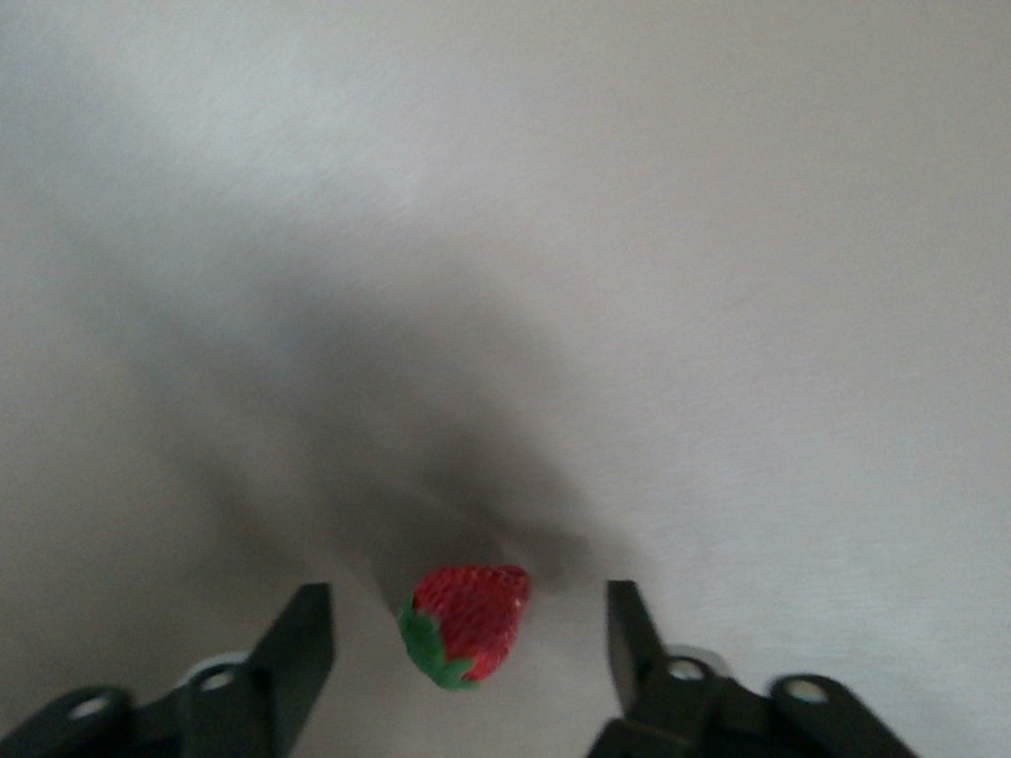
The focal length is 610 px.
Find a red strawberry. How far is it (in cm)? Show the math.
Position in the image: (462, 615)
Opposite edges: (464, 566), (464, 687)
Size in pixels = 687 − 566 = 121 px
Physical size ≈ 3.1 cm
Depth = focal length × physical size ÷ size in pixels = 610 × 3.1 ÷ 121 = 15.6 cm
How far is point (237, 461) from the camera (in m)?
0.194
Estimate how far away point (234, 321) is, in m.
0.198
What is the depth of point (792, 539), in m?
0.181
